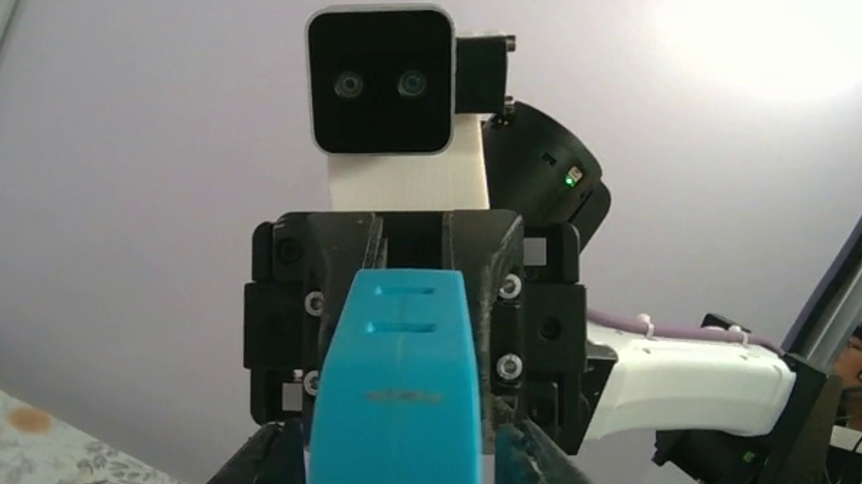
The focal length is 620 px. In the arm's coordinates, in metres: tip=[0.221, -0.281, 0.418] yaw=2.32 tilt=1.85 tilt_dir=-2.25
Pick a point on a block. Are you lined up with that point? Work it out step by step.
Block: at (401, 393)
Spot straight below the gripper: (398, 455)
Offset right in the picture ≈ -0.009 m
Offset up in the picture ≈ -0.027 m, after correcting for the viewing angle (in raw pixels, the point is above the landing spot)
Picture right, in the arm's axes = (cos(yaw), sin(yaw)) = (cos(2.32), sin(2.32)) = (-0.681, 0.732)
Picture up, in the arm's axes = (-sin(yaw), cos(yaw)) = (-0.732, -0.681)
Move = offset right × picture right + offset up × picture up = -0.009 × (-0.681, 0.732) + (-0.027) × (-0.732, -0.681) = (0.026, 0.012) m
New position = tip + move = (0.221, -0.281) + (0.026, 0.012) = (0.247, -0.269) m
Distance to move = √(0.026² + 0.012²) = 0.029 m
Lined up (within 0.02 m)? 0.029 ≥ 0.02, so no
